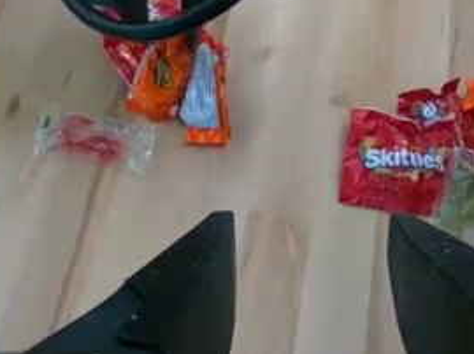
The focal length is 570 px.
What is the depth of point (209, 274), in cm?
7.8
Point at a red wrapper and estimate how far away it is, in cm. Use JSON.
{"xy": [395, 151], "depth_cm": 39.5}
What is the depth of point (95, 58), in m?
0.41
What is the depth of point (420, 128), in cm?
40.7
